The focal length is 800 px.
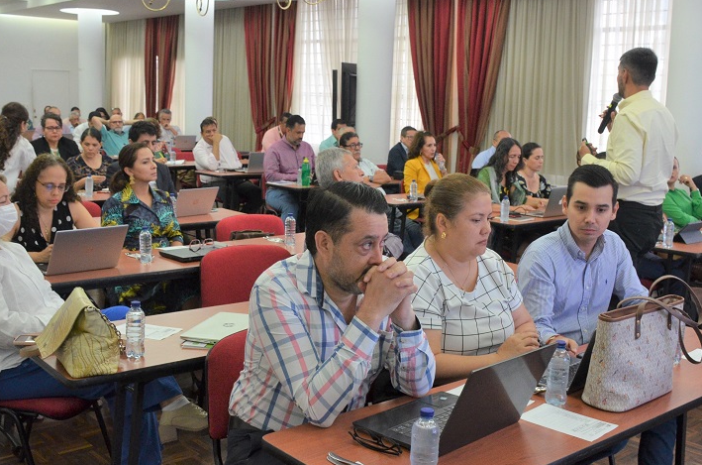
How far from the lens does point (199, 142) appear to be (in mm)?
10102

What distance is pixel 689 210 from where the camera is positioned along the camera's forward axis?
605 cm

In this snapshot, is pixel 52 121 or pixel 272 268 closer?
pixel 272 268

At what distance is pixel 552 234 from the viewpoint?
3062 mm

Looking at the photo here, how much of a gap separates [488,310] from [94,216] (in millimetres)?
3260

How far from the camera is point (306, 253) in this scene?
216 cm

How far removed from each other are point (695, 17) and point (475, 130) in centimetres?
437

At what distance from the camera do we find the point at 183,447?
12.3ft

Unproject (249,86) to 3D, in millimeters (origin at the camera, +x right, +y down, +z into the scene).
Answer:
(-1922, -2749, 15053)

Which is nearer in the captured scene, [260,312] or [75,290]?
[260,312]

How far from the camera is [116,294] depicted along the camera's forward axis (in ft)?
14.7

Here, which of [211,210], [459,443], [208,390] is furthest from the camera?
[211,210]

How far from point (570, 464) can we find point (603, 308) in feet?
4.12

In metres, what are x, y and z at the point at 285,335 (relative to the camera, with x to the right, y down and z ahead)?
(-0.17, 0.26, 2.05)

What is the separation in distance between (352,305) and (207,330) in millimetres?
934

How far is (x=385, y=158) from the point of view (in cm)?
1049

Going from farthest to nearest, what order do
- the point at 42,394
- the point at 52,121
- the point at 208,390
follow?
1. the point at 52,121
2. the point at 42,394
3. the point at 208,390

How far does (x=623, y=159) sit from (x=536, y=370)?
2782 mm

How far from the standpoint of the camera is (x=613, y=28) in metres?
9.54

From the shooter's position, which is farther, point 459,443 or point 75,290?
point 75,290

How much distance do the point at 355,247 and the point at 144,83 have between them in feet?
54.2

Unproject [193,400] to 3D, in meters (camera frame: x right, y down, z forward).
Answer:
(-0.84, 0.89, 4.30)

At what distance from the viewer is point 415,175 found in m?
8.00
